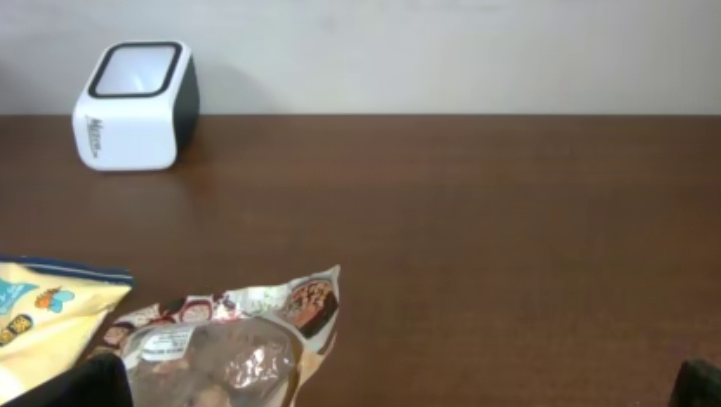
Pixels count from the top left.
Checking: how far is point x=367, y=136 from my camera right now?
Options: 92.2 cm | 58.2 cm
58.2 cm
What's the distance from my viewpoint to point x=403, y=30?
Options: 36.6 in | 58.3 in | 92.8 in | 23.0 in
23.0 in
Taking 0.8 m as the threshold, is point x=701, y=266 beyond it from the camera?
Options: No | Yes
No
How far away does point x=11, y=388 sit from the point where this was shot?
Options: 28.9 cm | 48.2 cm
28.9 cm
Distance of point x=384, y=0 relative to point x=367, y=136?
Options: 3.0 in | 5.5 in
5.5 in
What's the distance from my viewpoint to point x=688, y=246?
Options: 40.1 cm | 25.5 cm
40.1 cm
